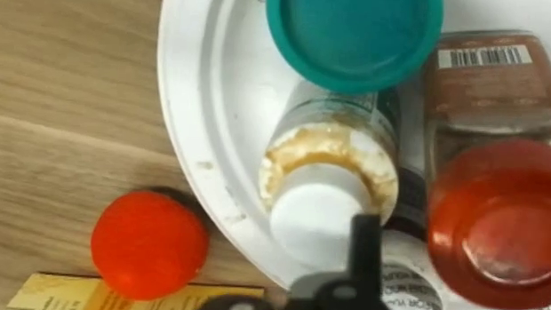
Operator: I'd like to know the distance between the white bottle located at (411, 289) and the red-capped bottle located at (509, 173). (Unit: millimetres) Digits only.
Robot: 64
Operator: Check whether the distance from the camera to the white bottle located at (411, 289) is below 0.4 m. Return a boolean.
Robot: True
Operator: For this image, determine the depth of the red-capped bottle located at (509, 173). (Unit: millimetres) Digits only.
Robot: 145
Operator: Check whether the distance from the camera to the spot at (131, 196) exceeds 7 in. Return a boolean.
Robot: True
